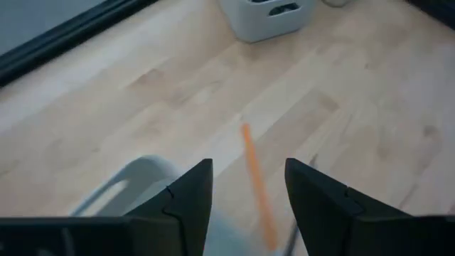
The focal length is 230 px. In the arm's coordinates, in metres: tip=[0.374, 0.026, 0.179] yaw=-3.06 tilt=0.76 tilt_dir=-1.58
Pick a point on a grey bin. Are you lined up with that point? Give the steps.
Grey bin: pixel (264, 20)
Spot straight below the gripper: (224, 206)
Offset right in the image: about 0.053 m
Offset up in the image: about 0.256 m
Image right, in the arm's axes = (cos(yaw), sin(yaw)) = (cos(-3.06), sin(-3.06)) = (-0.997, -0.082)
Image up, in the arm's axes = (-sin(yaw), cos(yaw)) = (0.082, -0.997)
Move = offset right * image right + offset up * image up = 0.053 * (-0.997, -0.082) + 0.256 * (0.082, -0.997) = (-0.032, -0.260) m
Target = tip + move = (0.374, 0.026) + (-0.032, -0.260) = (0.342, -0.234) m
Length of the move = sqrt((-0.032)^2 + (-0.260)^2) = 0.262 m
Lined up (within 0.02 m)? 0.262 >= 0.02, so no
